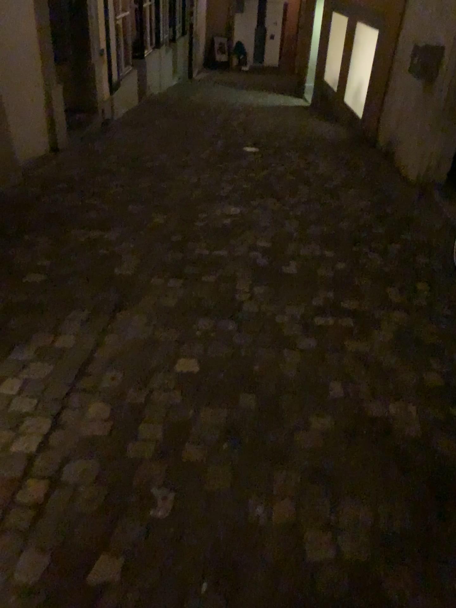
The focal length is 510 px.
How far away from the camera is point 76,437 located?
1674mm

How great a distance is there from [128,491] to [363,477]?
713 millimetres

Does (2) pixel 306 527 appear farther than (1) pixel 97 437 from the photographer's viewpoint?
No

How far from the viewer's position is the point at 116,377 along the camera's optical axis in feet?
6.42

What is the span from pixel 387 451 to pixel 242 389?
555 mm

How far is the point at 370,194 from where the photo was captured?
4.42 meters

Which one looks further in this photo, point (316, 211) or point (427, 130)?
point (427, 130)

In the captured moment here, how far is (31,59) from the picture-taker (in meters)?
4.16

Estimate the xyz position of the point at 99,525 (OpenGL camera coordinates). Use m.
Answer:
(-0.35, -0.62, -1.38)

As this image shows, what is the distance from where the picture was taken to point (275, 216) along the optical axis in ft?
12.4

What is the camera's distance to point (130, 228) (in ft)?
11.0

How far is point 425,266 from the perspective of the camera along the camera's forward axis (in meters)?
3.08

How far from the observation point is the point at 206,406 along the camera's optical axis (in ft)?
5.99

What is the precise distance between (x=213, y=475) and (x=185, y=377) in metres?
0.50

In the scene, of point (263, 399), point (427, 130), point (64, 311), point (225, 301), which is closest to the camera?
point (263, 399)

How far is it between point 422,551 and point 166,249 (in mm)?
2172

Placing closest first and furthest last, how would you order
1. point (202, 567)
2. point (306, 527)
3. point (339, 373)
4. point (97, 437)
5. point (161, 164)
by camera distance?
point (202, 567), point (306, 527), point (97, 437), point (339, 373), point (161, 164)

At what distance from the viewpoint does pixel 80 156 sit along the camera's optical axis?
190 inches

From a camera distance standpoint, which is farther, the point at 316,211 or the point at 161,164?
the point at 161,164

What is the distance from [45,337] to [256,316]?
37.7 inches

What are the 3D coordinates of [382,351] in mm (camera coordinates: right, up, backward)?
(673, -234, -2197)

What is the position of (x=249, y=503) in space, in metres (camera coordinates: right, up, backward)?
(0.06, -0.59, -1.46)

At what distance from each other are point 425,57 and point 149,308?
3612mm
